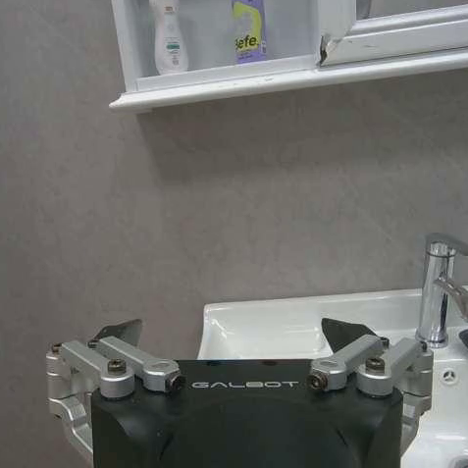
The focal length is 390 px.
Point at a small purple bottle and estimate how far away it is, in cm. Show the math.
Position in the image: (248, 14)
Opposite edges: (235, 30), (264, 28)
Size in pixels = √((264 − 235)² + (30 − 28)²) = 29 px
Actual size ≈ 4.0 cm
Distance from the camera = focal length × actual size ÷ size in pixels = 390 × 4.0 ÷ 29 = 53.8 cm
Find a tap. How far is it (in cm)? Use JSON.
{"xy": [442, 246], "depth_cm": 57.7}
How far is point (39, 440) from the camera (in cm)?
88.8
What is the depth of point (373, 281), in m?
0.706
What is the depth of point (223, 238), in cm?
71.0
